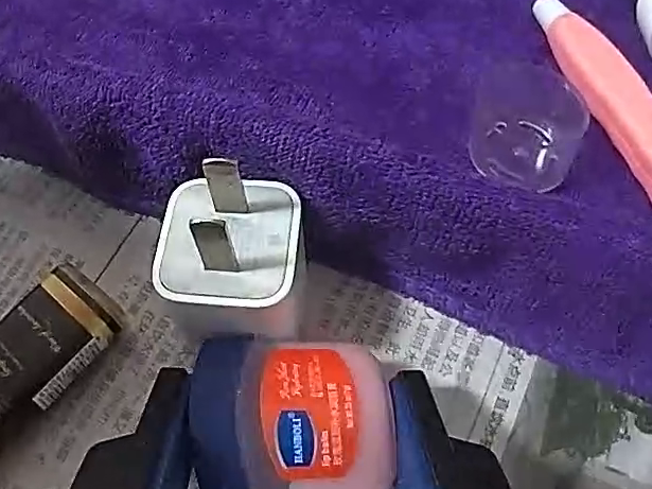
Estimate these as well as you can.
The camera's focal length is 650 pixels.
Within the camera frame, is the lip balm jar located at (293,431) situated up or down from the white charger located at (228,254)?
down
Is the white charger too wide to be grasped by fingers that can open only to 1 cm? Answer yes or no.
yes
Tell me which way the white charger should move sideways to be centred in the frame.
right
